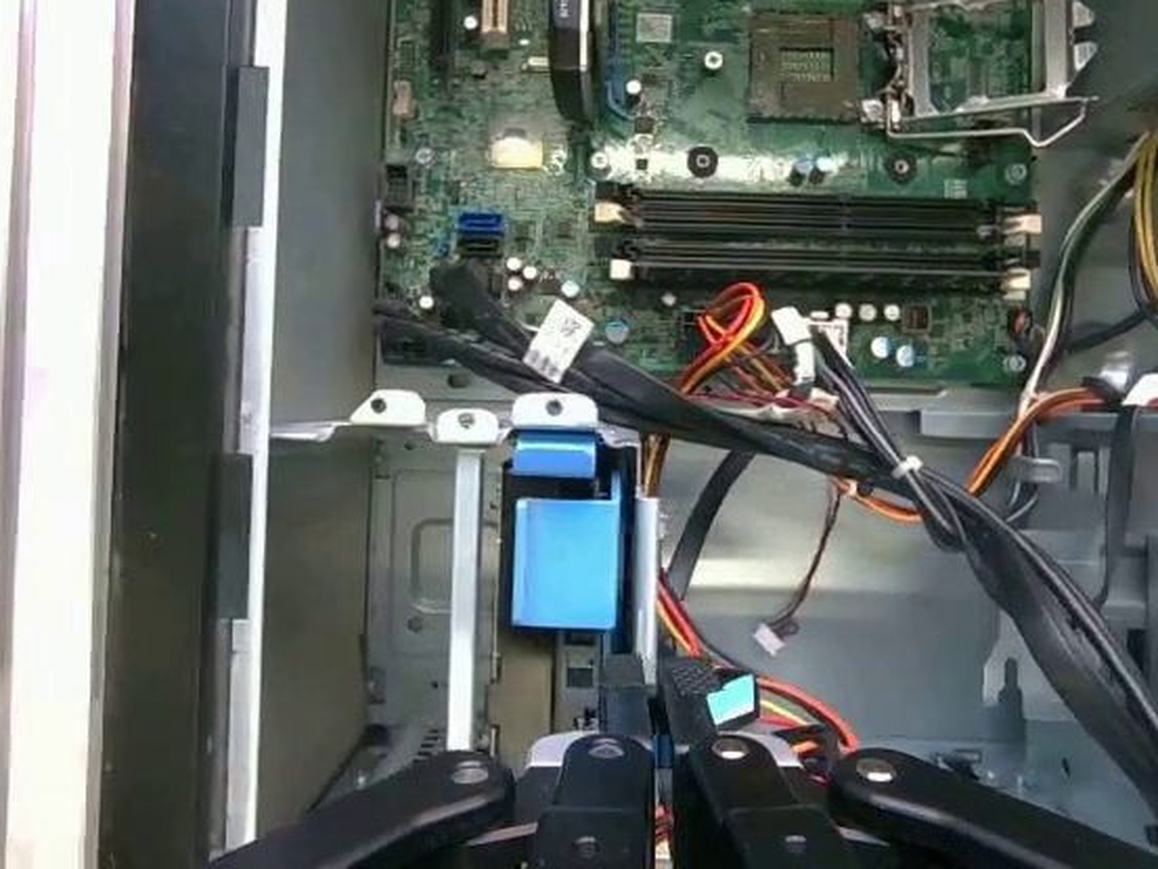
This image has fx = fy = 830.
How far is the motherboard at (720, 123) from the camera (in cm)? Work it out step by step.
Actual span: about 23.0 cm
Endpoints: (386, 123), (1006, 123)
Span in the image = 1006 - 386 = 620 px
Distance from the camera = focal length * actual span / span in the image = 830 * 23.0 / 620 = 30.8 cm
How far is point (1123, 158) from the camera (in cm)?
31.8
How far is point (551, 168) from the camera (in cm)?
31.4
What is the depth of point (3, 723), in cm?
32.9
